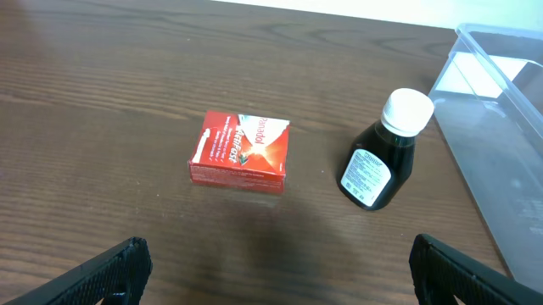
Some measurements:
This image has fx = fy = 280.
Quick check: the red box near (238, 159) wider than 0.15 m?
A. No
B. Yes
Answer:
A.
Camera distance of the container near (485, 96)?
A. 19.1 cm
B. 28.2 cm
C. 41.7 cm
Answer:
B.
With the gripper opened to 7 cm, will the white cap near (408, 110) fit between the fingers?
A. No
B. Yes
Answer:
B.
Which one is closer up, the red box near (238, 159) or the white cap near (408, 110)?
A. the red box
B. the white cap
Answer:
B.
